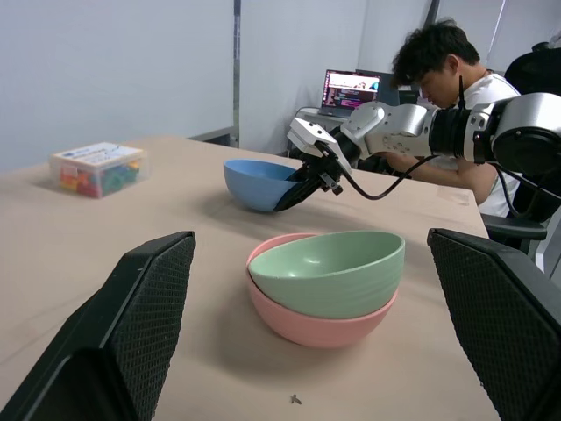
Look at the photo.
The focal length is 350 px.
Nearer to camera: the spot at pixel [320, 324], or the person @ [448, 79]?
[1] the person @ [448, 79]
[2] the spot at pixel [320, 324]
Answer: 2
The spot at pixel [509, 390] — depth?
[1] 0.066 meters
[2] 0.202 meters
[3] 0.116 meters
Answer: 1
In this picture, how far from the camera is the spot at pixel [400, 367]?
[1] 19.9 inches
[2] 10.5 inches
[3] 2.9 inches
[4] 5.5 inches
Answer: 2
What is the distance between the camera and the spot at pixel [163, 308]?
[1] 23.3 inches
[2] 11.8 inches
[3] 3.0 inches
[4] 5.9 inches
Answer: 3
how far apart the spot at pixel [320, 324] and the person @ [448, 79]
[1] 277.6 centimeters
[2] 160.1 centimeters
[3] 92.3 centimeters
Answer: 3
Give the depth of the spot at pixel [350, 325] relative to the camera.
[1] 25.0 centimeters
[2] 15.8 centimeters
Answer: 1
